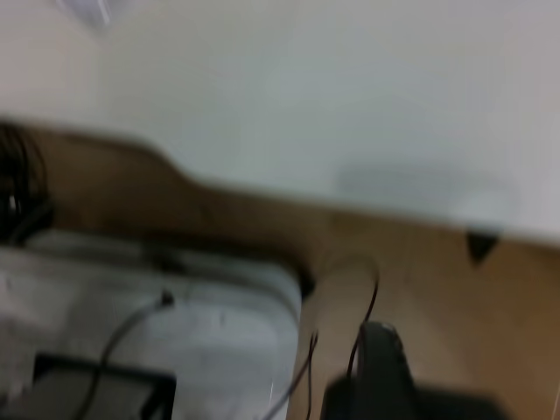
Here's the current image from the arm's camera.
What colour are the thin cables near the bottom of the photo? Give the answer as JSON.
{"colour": "black"}
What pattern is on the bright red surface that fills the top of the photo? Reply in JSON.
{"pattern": null, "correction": "The large surface at the top is white or pale grey, not bright red, and no pattern can be seen on it."}
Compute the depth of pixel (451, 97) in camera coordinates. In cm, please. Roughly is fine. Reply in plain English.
Around 42 cm.
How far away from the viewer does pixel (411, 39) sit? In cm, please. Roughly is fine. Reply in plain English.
Looks like 42 cm.
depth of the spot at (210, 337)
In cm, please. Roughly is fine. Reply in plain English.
53 cm or so.
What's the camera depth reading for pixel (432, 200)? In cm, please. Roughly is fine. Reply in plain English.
Looks like 43 cm.
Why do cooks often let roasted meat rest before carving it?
Resting helps the meat hold on to its juices when it is cut.
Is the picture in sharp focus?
No, it's blurry.
